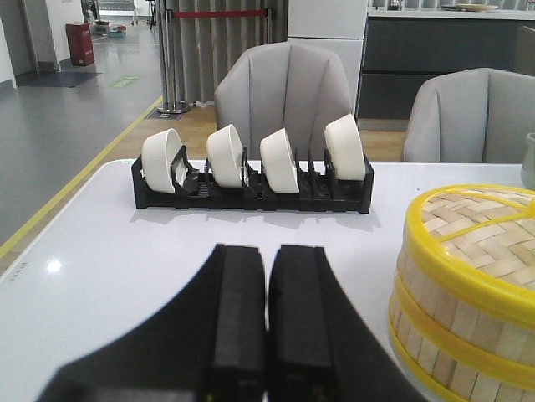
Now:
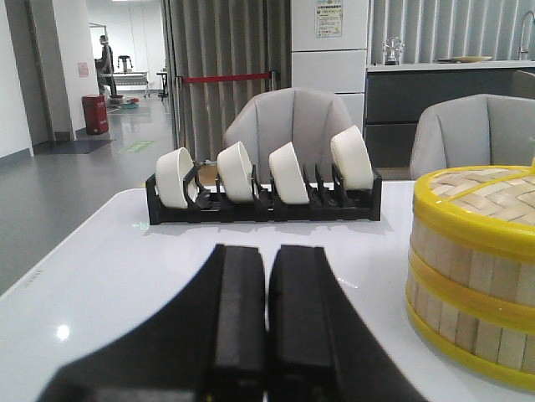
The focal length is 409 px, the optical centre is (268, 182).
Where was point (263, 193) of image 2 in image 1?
[253, 177]
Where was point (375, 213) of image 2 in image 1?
[365, 207]
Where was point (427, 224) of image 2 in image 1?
[416, 262]
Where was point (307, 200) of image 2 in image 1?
[296, 190]
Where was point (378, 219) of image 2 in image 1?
[367, 211]
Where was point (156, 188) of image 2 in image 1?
[143, 172]
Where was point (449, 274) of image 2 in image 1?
[433, 314]
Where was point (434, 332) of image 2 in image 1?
[412, 360]
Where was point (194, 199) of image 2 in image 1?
[182, 182]
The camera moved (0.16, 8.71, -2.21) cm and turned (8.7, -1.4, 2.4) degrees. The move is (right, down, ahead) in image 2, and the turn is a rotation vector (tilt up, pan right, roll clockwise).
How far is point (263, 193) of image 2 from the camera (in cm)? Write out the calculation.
Match in image 1: (253, 177)
Lens distortion: small
Corrected for the turn = (253, 177) rotated by (-8.7, 1.4, -2.4) degrees = (264, 240)
Shift in y = 240 - 193 = 47 px
Pixels from centre = 240 - 182 = 58 px
Depth = (focal length × move down - pixels from centre × move ahead) / shift = (409 × 8.71 - 58 × (-2.21)) / 47 = (3562.39 - (-128.18)) / 47 = 3690.57 / 47 = 78.5 cm
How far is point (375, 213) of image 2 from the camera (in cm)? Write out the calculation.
Match in image 1: (365, 207)
Lens distortion: small
Corrected for the turn = (365, 207) rotated by (-8.7, 1.4, -2.4) degrees = (380, 266)
Shift in y = 266 - 213 = 53 px
Pixels from centre = 266 - 182 = 84 px
Depth = (focal length × move down - pixels from centre × move ahead) / shift = (409 × 8.71 - 84 × (-2.21)) / 53 = (3562.39 - (-185.64)) / 53 = 3748.03 / 53 = 70.7 cm
